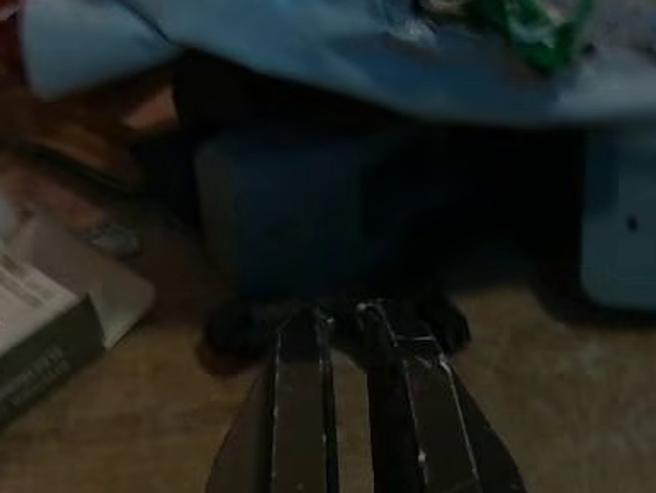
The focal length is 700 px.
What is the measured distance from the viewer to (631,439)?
19.8 centimetres

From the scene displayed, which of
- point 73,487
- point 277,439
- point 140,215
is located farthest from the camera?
point 140,215

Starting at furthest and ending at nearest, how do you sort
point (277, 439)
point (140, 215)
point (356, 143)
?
point (140, 215) > point (356, 143) > point (277, 439)

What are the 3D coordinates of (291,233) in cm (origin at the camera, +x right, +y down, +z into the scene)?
(-1.2, -0.4, 22.9)

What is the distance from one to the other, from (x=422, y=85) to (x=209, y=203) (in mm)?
91

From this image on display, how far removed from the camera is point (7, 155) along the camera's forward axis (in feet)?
0.99

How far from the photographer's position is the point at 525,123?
7.42 inches

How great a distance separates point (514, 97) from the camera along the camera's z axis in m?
0.18

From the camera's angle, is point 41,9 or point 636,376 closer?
point 41,9

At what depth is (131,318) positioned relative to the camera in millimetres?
230

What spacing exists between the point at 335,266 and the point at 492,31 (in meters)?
0.10

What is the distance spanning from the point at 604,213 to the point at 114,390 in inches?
6.54

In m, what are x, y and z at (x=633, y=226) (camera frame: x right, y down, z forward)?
(0.099, -0.006, 0.229)

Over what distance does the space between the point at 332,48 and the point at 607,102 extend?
0.08 meters

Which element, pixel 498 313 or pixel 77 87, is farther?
pixel 498 313

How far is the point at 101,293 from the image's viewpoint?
8.84 inches

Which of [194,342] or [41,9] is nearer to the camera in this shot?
[41,9]

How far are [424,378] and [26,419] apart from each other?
163mm

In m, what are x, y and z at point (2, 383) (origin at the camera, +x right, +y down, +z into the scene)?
(-0.093, 0.039, 0.194)

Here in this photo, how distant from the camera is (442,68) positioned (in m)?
0.17

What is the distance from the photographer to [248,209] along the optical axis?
0.721ft

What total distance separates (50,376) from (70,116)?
0.538 feet

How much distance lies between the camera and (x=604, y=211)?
0.23m
